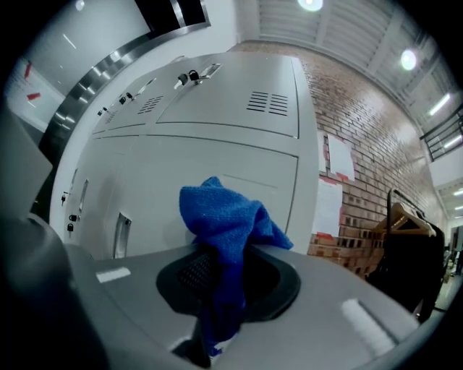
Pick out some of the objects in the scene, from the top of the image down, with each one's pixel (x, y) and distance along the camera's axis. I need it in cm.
grey metal locker: [254, 90], 16.9 cm
white paper sheet: [321, 157], 55.4 cm
grey metal locker: [150, 181], 13.9 cm
white paper sheet: [329, 196], 48.6 cm

